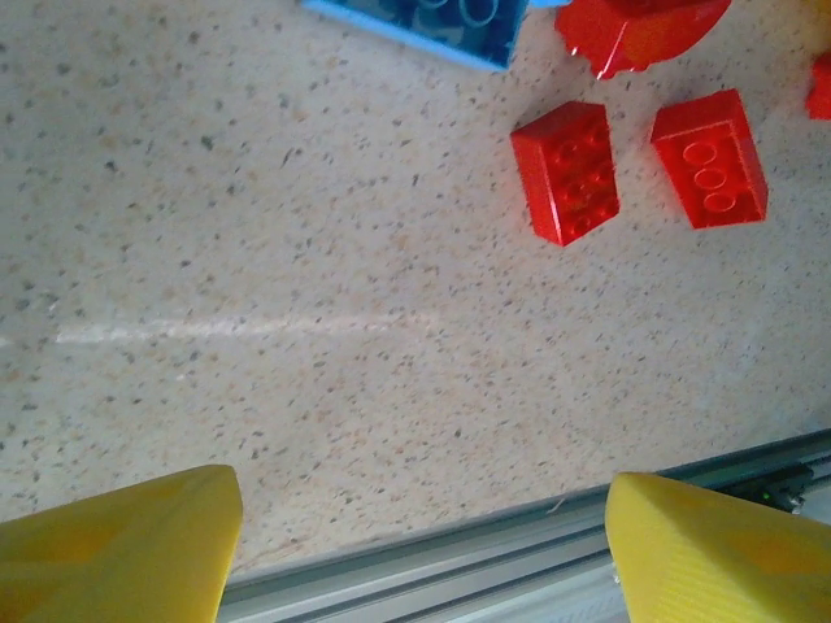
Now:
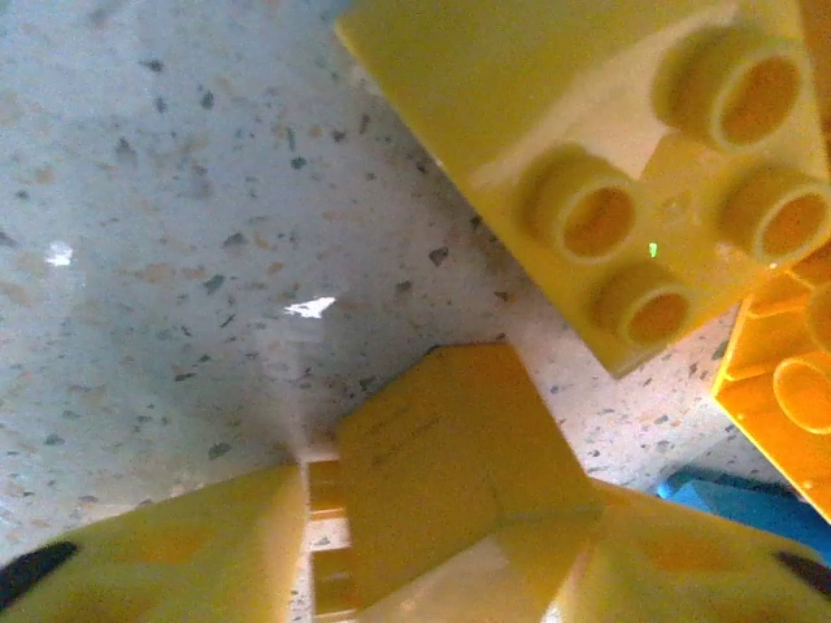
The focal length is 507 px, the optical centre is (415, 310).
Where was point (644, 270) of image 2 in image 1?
moved
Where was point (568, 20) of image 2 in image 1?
out of view
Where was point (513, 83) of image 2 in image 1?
out of view
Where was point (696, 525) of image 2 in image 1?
on the gripper
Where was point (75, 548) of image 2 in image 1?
on the gripper
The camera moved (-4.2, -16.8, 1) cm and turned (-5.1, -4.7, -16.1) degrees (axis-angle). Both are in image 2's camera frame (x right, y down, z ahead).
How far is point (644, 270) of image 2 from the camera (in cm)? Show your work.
In image 1: it moved, so can't triangulate
Depth ≈ 5.4 cm
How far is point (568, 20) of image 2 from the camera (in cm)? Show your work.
In image 1: out of view, so can't triangulate
Depth ≈ 4.2 cm
